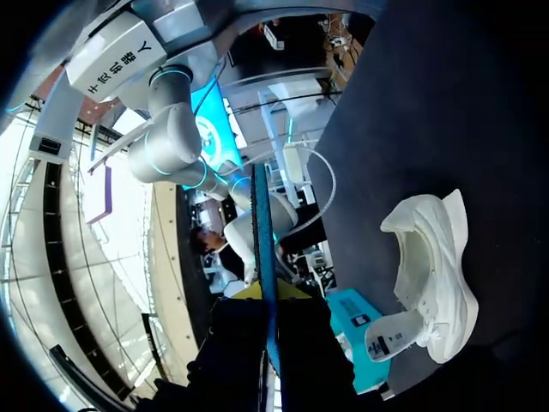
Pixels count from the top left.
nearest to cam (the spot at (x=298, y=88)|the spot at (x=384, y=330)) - The spot at (x=384, y=330)
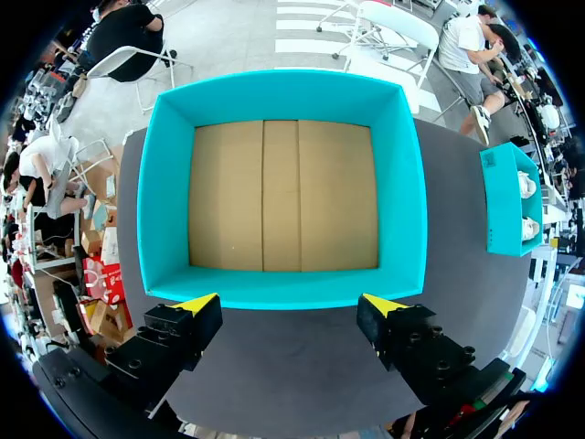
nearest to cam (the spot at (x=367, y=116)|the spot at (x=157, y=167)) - The spot at (x=157, y=167)
